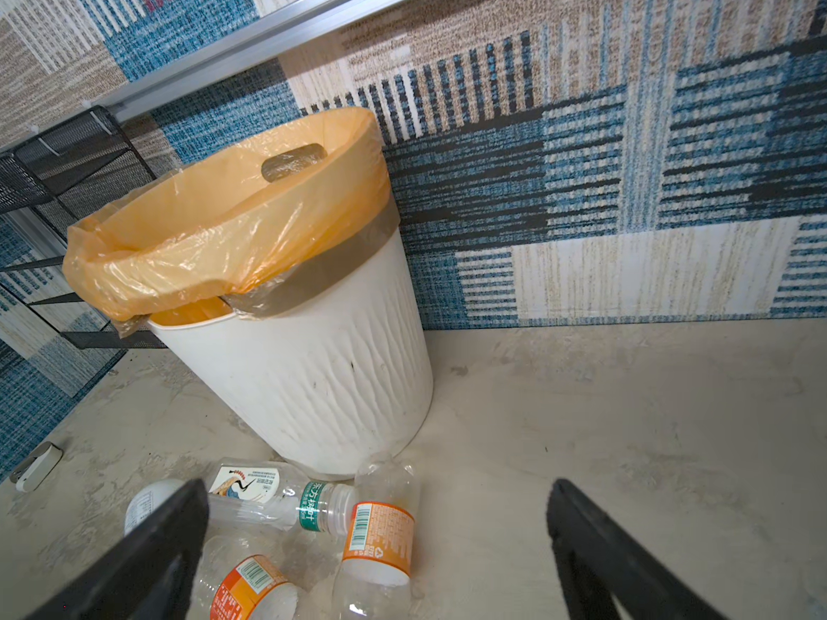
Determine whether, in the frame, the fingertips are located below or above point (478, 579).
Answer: Above.
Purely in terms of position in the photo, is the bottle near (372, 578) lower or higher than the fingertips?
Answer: Lower.
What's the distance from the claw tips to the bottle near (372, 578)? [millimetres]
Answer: 246 mm.
